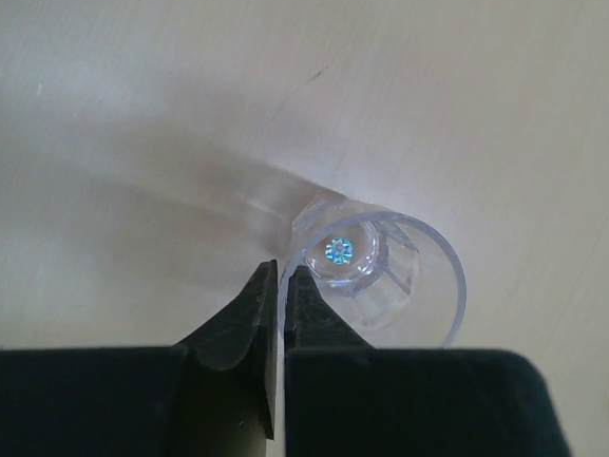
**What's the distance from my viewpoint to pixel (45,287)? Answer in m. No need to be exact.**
0.17 meters

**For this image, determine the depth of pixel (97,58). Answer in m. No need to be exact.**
0.16 meters

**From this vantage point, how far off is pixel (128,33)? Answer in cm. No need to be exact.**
16 centimeters

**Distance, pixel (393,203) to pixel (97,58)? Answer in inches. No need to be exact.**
6 inches

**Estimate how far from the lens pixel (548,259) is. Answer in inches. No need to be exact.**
10 inches

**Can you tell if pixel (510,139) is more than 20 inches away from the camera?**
no

